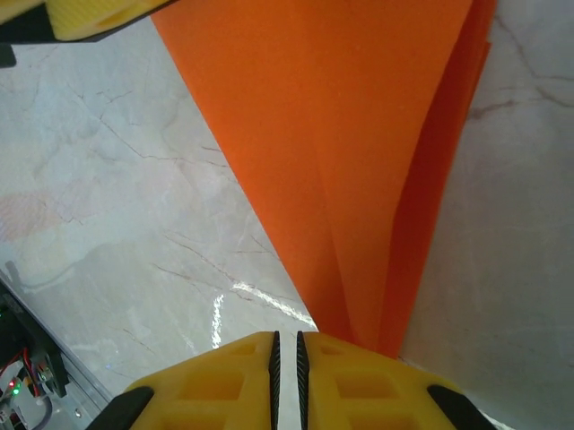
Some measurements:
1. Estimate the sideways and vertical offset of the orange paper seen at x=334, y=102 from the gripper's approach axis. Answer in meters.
The gripper should go 0.010 m right and 0.061 m up.
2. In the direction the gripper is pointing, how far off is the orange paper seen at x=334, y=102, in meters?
Roughly 0.011 m ahead of the tips.
